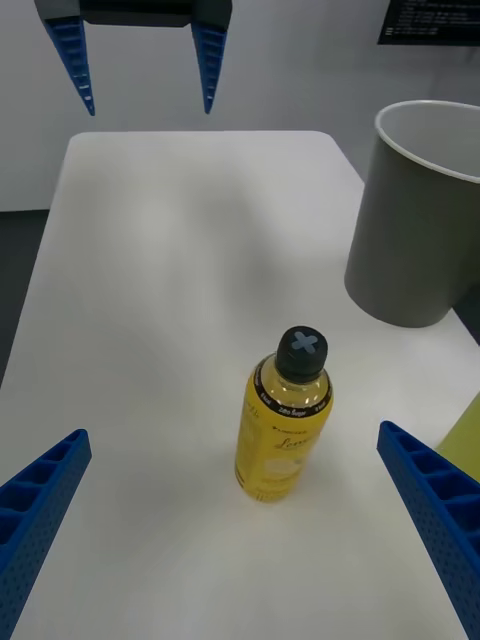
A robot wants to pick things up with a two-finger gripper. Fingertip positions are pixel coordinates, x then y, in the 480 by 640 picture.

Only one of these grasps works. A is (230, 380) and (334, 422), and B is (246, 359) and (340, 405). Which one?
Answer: B

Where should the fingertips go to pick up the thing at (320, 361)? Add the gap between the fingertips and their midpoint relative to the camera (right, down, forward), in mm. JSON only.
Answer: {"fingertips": [[250, 361], [338, 397]], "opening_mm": 62, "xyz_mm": [38, 37, 261]}

